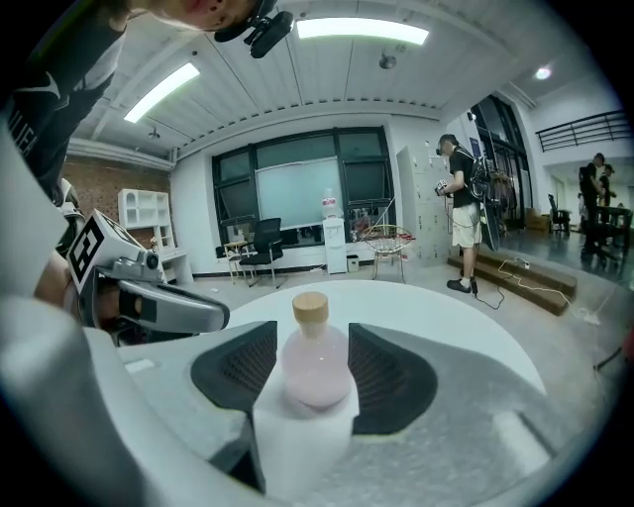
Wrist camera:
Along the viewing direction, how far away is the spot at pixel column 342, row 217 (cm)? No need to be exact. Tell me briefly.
About 231 centimetres from the camera.
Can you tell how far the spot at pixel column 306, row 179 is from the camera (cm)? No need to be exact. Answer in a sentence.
The spot at pixel column 306, row 179 sits about 274 centimetres away.
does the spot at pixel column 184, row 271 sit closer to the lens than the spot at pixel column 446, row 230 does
No.
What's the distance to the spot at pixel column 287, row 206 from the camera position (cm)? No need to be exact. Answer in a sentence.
It's roughly 287 centimetres from the lens.
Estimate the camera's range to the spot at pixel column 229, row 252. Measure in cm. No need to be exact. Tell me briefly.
Around 275 centimetres.
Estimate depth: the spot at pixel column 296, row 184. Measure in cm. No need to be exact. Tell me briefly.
Close to 277 centimetres.
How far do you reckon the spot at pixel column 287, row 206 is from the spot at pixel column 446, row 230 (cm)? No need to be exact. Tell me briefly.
Roughly 284 centimetres in a straight line.
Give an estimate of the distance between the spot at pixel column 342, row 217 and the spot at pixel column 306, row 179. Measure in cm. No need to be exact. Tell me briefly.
About 111 centimetres apart.
